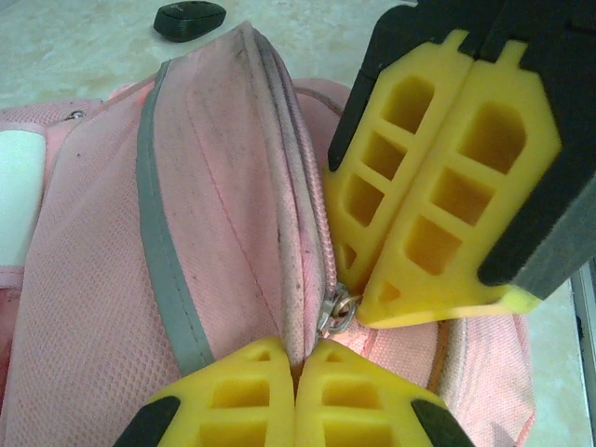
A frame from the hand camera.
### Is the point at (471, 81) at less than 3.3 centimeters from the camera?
no

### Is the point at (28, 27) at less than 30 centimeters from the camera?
no

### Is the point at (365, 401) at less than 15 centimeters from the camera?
yes

